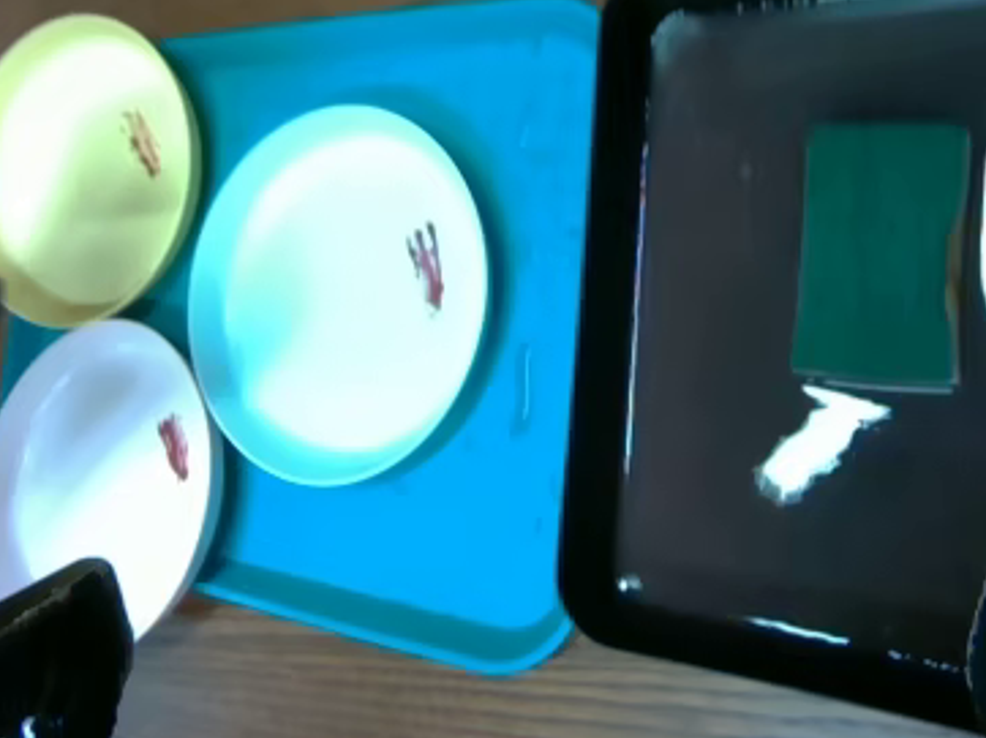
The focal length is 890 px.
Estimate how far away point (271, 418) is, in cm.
46.2
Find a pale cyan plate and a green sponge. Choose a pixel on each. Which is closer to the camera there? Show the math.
Pale cyan plate: pixel (339, 273), depth ≈ 45.2 cm
Green sponge: pixel (889, 167), depth ≈ 31.0 cm
Compare the depths: 31.0 < 45.2
Closer to the camera: green sponge
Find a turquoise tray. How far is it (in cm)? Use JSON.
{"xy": [404, 559], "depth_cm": 41.6}
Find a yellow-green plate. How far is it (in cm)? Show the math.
Position in the image: (77, 142)
Opposite edges: (77, 14), (77, 325)
Span in the image = 325 − 14 = 311 px
Real span ≈ 18.6 cm
Depth = focal length × real span / span in the image = 890 × 18.6 / 311 = 53.2 cm
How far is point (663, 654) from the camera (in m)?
0.336
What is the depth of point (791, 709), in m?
0.331
